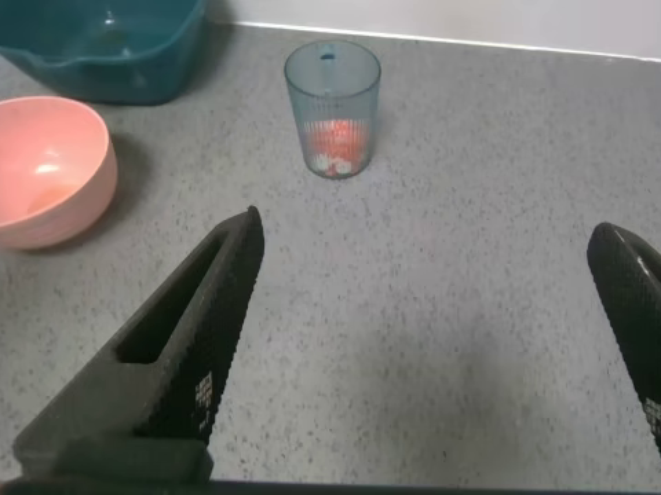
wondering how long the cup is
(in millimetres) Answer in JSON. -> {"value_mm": 129}
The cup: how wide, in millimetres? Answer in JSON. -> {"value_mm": 74}
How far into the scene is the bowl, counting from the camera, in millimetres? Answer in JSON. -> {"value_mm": 413}
